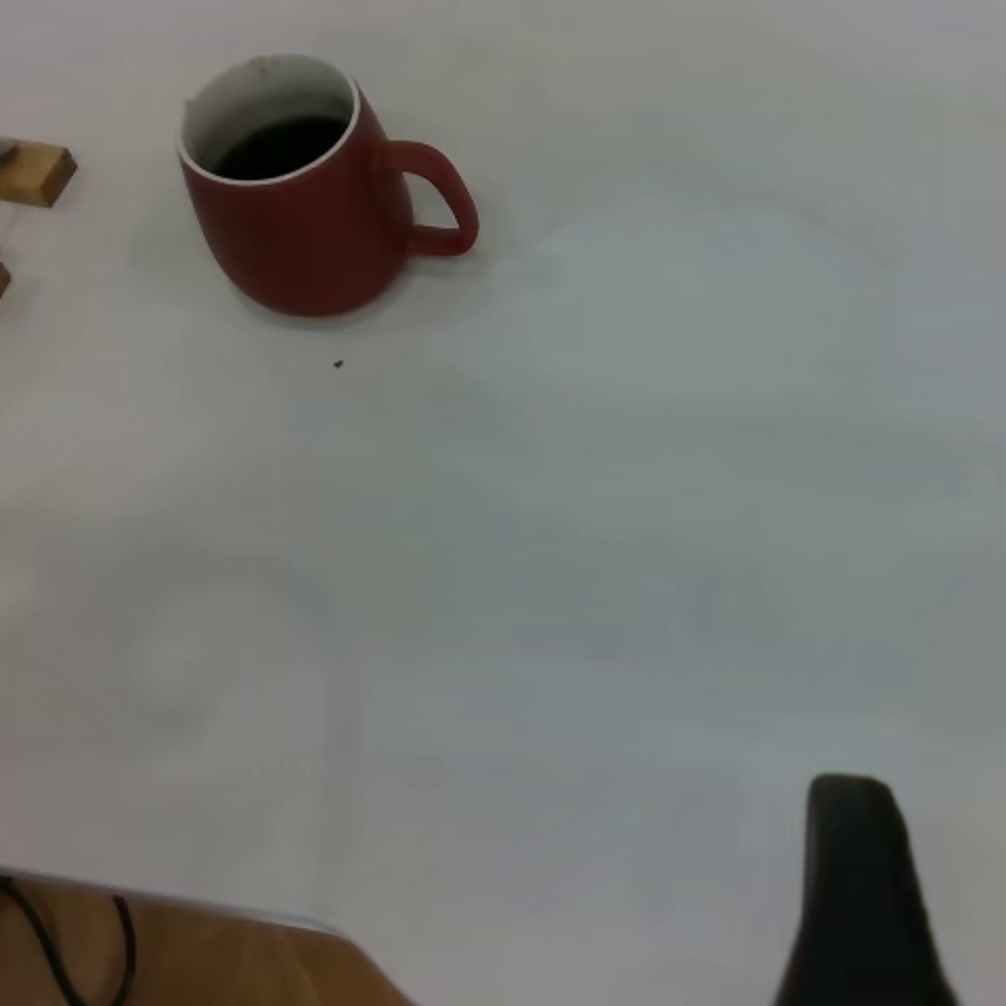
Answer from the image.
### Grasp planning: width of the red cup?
9 centimetres, roughly.

